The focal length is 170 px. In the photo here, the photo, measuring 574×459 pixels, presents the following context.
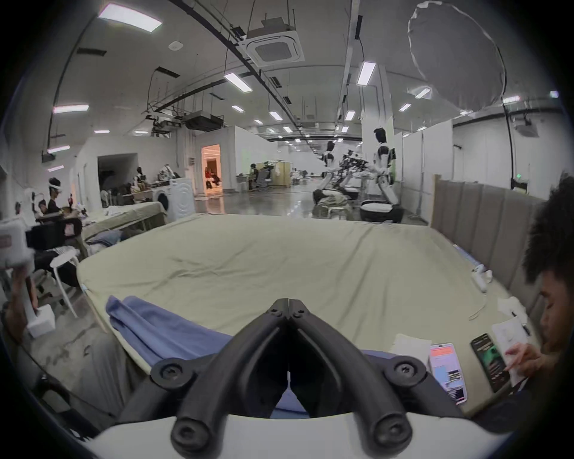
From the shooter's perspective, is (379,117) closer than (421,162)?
No

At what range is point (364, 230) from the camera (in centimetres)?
91.4

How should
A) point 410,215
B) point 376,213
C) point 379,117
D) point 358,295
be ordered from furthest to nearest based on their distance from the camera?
point 379,117 > point 410,215 > point 376,213 > point 358,295

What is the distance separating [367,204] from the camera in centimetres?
249.8

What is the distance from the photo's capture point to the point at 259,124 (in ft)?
25.51

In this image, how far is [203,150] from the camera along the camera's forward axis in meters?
7.15

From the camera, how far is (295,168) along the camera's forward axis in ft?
26.79

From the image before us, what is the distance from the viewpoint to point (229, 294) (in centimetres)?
42.3

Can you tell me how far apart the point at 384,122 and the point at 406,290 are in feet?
21.71

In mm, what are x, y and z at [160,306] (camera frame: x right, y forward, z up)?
(-335, 340, -205)

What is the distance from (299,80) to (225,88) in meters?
3.48

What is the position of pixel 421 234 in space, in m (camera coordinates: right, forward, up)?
(0.815, 0.821, -0.027)

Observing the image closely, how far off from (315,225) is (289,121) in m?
8.54

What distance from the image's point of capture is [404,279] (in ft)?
1.46

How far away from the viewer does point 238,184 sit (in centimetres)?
740.1

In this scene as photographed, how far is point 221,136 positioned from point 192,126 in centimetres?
151.4

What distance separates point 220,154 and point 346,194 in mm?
5862

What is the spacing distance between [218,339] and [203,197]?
7.45 metres

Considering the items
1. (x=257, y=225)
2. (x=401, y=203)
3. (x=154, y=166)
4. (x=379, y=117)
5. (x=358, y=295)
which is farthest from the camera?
(x=154, y=166)

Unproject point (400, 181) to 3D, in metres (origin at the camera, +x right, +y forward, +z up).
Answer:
(2.880, 3.582, 1.210)

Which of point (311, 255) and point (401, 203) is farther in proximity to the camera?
point (401, 203)

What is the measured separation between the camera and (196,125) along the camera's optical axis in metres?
5.68

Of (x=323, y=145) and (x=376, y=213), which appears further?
(x=323, y=145)
